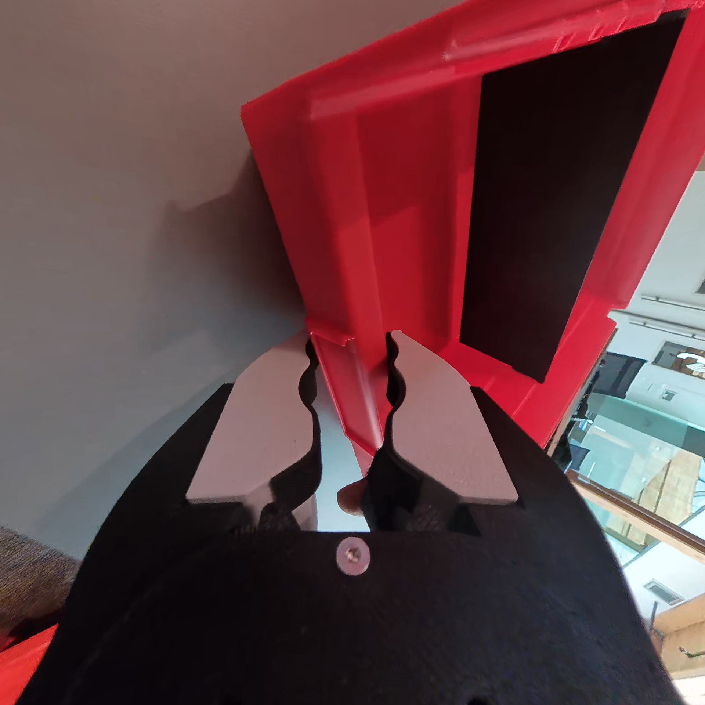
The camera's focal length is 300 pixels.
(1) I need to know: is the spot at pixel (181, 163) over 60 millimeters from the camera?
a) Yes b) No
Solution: a
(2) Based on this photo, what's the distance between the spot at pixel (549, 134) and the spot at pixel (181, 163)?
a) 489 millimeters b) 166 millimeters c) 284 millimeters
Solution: b
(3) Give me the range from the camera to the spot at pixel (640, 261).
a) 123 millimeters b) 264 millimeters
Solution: b
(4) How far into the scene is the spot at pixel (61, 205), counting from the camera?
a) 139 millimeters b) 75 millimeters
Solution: b
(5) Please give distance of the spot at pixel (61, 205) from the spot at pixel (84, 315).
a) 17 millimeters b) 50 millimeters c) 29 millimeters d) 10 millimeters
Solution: c
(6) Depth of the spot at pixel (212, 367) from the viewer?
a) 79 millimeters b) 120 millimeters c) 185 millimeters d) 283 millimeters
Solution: b
